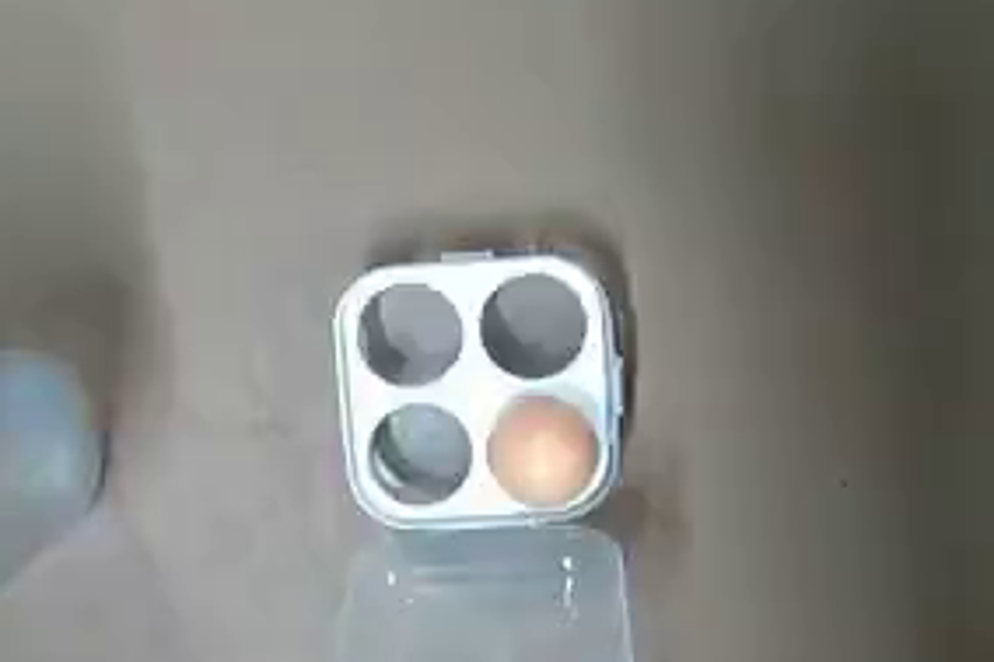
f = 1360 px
which one's actually smaller, the brown egg or the egg carton located at column 449, row 338?
the brown egg
what move in the camera's directions, left/right, up/down and forward/back, gets the brown egg located at column 540, row 443 to where the egg carton located at column 449, row 338 is?
3.4cm to the left, 4.2cm up and 2.0cm forward
